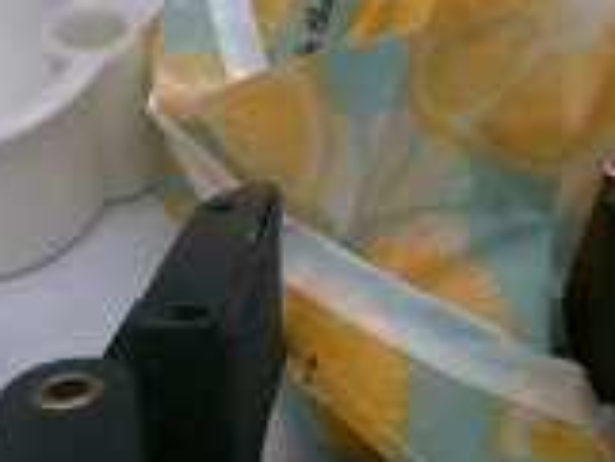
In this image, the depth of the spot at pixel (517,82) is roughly 11.2 centimetres.
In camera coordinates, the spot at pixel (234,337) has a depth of 7.4 centimetres.
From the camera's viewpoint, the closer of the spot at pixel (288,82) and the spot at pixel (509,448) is the spot at pixel (509,448).
